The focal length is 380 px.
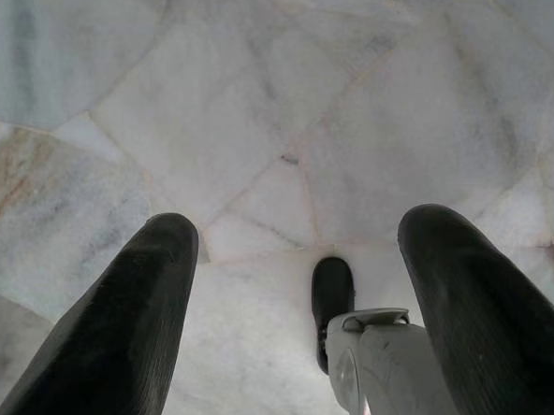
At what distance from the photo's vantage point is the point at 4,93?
28.60 inches

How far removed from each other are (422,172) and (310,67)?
0.267m

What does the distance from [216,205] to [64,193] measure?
29.1 cm

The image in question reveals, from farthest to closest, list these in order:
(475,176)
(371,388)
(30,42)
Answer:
(30,42) → (475,176) → (371,388)

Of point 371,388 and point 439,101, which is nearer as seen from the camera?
point 371,388

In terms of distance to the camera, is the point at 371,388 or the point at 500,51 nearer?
the point at 371,388

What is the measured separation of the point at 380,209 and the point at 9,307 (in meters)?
0.701

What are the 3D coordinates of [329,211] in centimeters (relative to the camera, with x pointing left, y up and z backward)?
(-9.1, -0.8, -65.5)

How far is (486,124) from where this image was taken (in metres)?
0.647

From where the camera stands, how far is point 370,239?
2.121 feet

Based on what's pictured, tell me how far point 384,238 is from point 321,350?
0.697ft

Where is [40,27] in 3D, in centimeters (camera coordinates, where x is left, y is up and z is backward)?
(45.1, 34.4, -72.7)

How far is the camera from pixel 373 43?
0.667m

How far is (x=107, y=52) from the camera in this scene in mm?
709

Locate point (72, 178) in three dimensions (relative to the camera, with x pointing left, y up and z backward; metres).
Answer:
(0.379, 0.053, -0.703)

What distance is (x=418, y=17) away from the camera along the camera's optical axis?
664 mm

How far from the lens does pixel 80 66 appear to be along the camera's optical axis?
0.713 meters

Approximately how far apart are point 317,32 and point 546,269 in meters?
0.562

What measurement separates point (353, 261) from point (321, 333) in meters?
0.131

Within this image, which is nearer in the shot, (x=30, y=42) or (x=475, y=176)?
(x=475, y=176)

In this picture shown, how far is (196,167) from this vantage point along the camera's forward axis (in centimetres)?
68.1

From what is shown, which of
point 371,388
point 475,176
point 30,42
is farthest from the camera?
point 30,42

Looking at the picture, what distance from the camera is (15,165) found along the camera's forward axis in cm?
71.5
